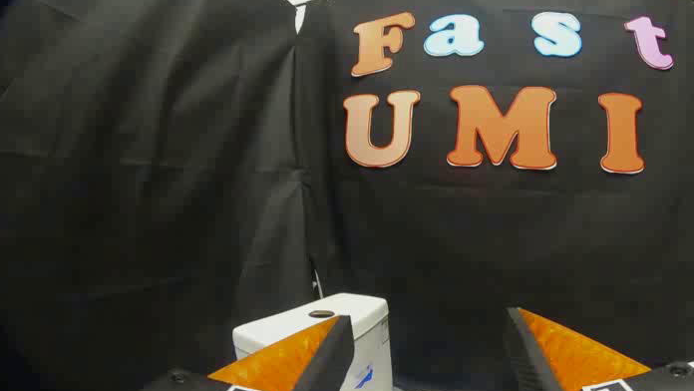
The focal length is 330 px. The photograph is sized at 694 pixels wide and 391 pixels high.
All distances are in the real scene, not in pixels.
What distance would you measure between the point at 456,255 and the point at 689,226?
2.924ft

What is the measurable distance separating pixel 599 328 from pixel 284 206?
1363 millimetres

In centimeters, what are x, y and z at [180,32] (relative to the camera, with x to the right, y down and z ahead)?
(-61.9, -60.6, 88.5)

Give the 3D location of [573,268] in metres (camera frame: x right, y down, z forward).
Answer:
(0.744, 0.299, 0.883)

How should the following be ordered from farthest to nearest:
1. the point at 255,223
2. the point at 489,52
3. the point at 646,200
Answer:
the point at 255,223 → the point at 489,52 → the point at 646,200

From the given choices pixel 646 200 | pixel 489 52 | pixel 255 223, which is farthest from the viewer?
pixel 255 223

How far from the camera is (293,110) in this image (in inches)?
54.50

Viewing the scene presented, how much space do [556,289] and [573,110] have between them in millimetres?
731

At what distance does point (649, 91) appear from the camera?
0.725 meters

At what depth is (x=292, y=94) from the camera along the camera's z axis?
1390mm

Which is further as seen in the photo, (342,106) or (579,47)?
(342,106)

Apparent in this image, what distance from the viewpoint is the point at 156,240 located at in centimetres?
93.5

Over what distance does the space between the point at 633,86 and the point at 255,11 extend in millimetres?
1540

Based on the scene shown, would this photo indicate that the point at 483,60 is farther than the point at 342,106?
No

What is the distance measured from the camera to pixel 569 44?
871mm

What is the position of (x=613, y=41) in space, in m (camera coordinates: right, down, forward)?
(0.941, -0.679, 0.780)

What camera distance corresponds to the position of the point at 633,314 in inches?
29.62

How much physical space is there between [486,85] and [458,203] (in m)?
0.507

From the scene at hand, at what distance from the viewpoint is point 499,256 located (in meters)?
1.015

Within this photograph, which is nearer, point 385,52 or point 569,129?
point 569,129

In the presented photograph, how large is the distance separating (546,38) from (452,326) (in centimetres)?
131.9

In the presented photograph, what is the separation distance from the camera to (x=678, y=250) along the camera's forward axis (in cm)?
67.3

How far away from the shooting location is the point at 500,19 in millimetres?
1000
